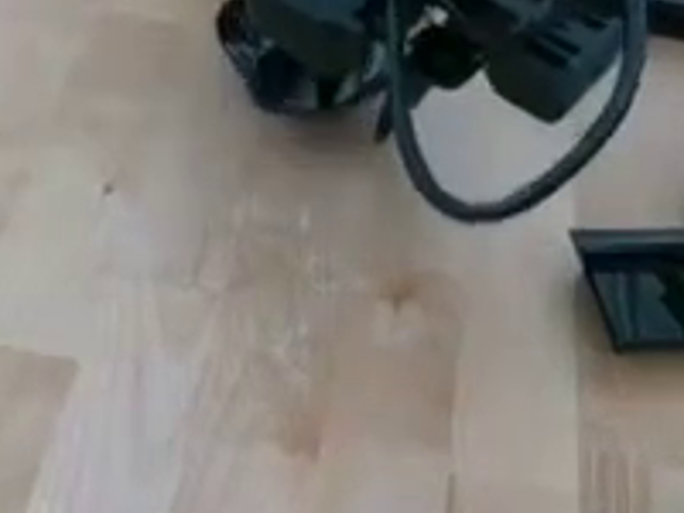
Query: Where along the depth axis is the spot at pixel 186,442, counting from the camera?
Result: ~0.381 metres
Query: How far is the spot at pixel 343,261 from me, looking through this camera?
Result: ~0.455 metres
Query: Which is the more faraway one, the spot at pixel 641,309 or the spot at pixel 145,501?
Result: the spot at pixel 641,309
